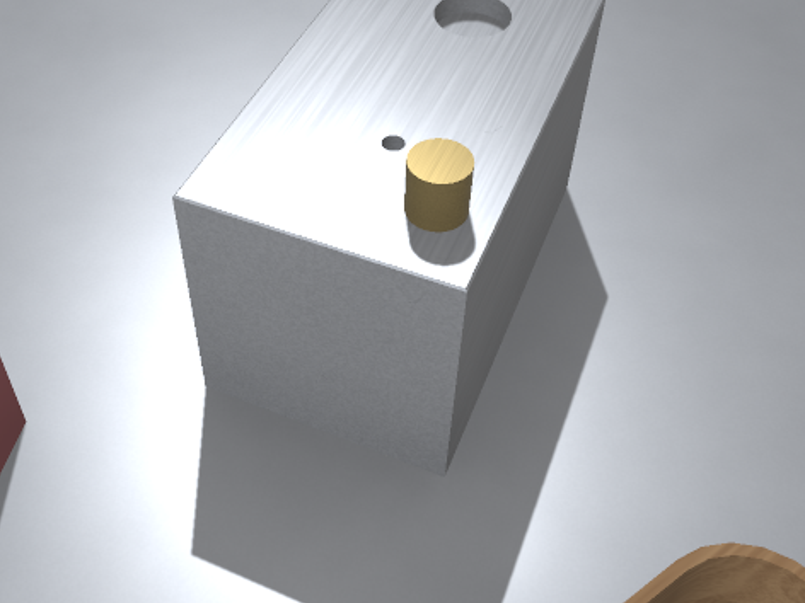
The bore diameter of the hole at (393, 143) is 0.5 cm.
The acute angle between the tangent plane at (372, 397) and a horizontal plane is 90 deg.
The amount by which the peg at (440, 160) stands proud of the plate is 1.3 cm.
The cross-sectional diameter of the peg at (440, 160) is 1.3 cm.
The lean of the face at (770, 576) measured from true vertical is 0 deg.
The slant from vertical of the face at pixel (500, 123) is 90 deg.
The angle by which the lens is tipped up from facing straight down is 40 deg.
